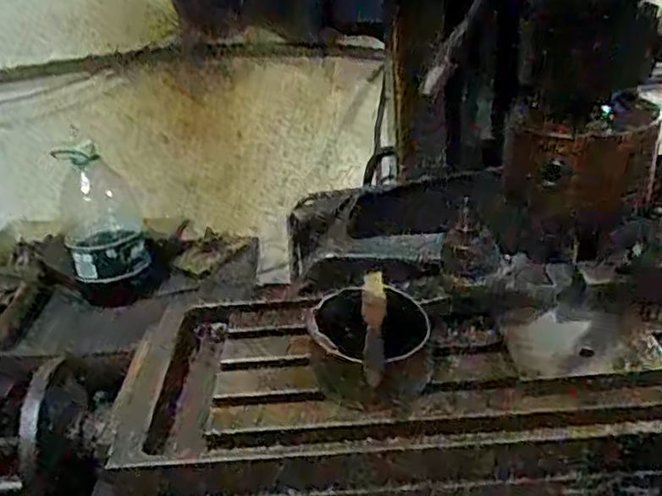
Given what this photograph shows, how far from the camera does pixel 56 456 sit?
64.6 cm

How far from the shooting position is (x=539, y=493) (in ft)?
1.828

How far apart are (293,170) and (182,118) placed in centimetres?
32.4

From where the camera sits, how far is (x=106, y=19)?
1652mm

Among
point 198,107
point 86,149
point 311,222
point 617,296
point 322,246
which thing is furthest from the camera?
point 198,107

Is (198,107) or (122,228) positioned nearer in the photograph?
(122,228)

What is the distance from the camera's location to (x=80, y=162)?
1455mm

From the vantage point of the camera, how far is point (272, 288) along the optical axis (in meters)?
1.649

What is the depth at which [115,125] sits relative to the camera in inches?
70.39

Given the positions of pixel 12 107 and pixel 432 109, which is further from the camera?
pixel 12 107

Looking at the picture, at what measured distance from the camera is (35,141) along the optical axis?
182.3cm

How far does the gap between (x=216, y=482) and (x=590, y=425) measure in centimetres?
30.9

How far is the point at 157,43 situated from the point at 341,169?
57.1cm

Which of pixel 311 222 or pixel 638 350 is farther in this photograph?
pixel 311 222

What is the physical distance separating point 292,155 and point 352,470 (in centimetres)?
134.5

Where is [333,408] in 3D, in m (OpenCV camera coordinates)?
(0.002, 0.138, 0.580)

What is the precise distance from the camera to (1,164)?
6.071 ft

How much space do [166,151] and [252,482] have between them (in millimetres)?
1389

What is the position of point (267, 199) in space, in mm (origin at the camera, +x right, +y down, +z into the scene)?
(-178, -137, 1900)

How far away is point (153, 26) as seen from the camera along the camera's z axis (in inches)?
64.74

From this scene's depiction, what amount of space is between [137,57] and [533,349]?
1411 millimetres

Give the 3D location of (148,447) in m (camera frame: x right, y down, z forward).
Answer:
(-0.153, 0.167, 0.564)

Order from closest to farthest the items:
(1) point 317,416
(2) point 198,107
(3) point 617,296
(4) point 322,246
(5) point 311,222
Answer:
(1) point 317,416
(3) point 617,296
(4) point 322,246
(5) point 311,222
(2) point 198,107
